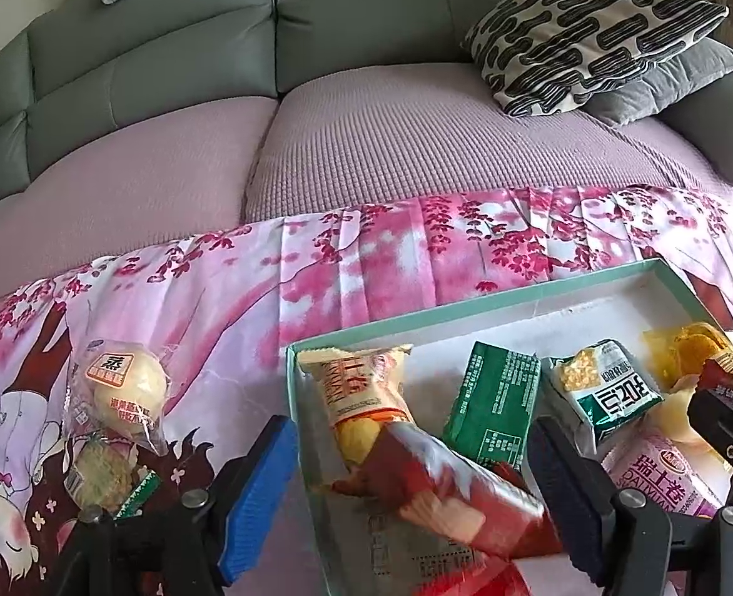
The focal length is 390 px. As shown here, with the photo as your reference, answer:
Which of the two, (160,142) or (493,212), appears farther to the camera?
(160,142)

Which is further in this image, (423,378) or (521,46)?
(521,46)

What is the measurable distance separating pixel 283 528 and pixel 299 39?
2.961 ft

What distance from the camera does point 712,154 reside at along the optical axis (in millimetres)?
423

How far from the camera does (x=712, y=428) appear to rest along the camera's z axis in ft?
0.321

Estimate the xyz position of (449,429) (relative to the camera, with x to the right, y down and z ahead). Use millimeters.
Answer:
(40, 65, 179)

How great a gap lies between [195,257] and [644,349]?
1.225 feet

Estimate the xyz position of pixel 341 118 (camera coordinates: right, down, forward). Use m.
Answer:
(-0.042, -0.262, 0.519)

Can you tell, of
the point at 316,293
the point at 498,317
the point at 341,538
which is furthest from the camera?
the point at 316,293

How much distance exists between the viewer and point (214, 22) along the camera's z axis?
2.270 feet

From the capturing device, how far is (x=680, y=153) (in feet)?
1.415

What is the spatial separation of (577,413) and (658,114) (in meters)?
0.662

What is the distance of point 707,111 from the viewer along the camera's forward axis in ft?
1.356

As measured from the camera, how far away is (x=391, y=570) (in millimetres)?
146

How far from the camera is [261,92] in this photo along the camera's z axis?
78.6 centimetres

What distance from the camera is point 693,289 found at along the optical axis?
25.1cm

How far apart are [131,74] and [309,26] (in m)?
0.442

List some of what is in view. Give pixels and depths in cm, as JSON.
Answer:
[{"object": "shallow green-rimmed box", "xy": [474, 309], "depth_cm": 23.4}, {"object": "small green-edged pack", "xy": [101, 473], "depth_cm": 18.0}, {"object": "round bun pack", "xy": [120, 392], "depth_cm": 19.3}, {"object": "grey sofa", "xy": [348, 48], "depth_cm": 72.6}, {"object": "red snack pack", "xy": [474, 510], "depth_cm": 10.7}]
